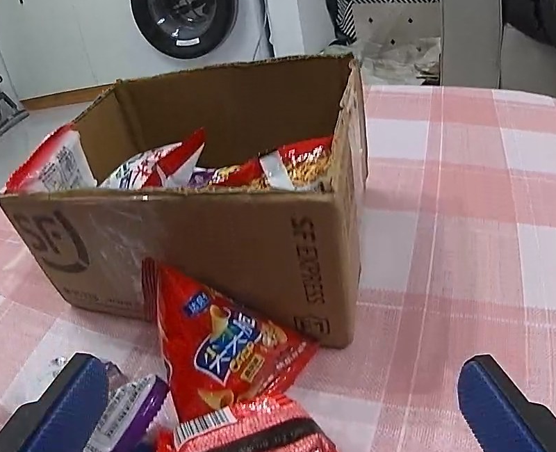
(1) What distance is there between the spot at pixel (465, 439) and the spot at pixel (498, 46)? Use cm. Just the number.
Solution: 131.9
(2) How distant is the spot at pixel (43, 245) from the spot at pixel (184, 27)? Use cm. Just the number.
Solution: 178.3
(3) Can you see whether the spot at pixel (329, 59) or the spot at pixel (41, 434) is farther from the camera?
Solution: spot at pixel (329, 59)
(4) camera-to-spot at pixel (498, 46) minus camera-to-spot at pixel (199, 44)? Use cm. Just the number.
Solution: -56.5
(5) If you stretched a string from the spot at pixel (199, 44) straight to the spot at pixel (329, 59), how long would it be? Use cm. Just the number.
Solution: 160.7
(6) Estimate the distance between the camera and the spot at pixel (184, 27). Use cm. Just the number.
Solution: 175.3
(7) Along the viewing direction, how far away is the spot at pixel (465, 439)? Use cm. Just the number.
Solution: 17.7
